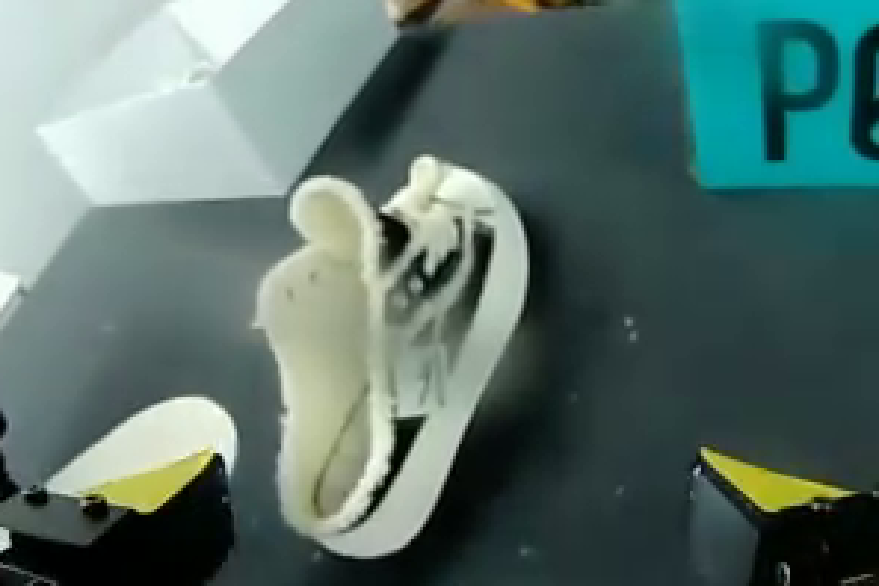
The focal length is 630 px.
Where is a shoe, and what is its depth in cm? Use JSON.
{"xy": [389, 315], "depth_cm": 29.7}
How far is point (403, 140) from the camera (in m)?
0.577
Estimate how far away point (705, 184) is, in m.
0.405
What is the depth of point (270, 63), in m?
0.553
